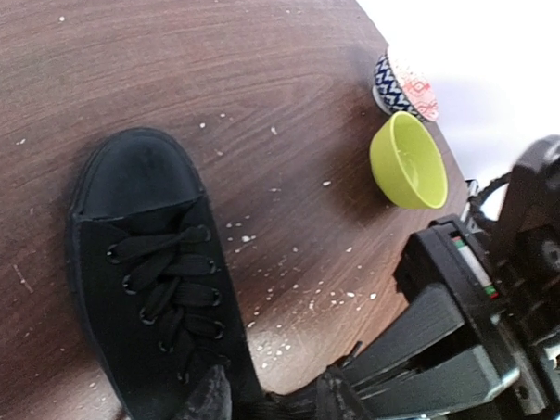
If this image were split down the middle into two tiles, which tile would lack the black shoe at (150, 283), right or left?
right
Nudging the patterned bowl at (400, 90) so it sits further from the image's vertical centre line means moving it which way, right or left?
right
